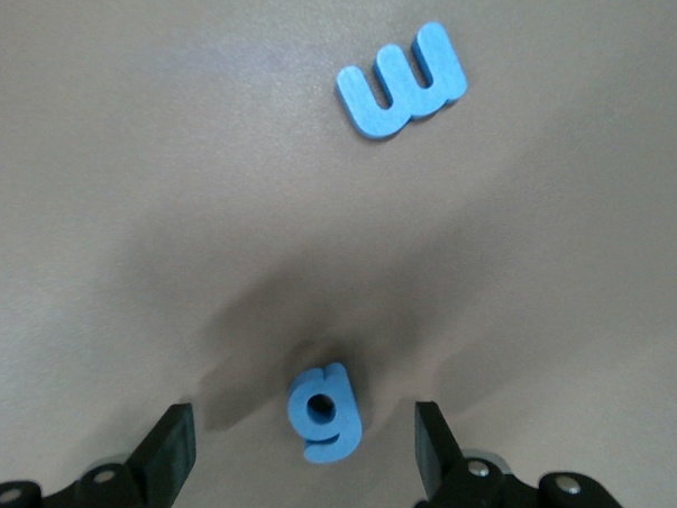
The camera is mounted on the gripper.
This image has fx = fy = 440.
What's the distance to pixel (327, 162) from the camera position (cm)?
14.3 centimetres, roughly.
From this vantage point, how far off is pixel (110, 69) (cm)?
Estimated at 13.3 centimetres.
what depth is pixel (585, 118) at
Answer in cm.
That's 14.6 centimetres.
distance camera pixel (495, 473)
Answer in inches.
Looks like 4.2 inches.
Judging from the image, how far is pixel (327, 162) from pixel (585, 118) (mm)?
Just about 89 millimetres.
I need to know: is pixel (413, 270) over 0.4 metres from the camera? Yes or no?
no
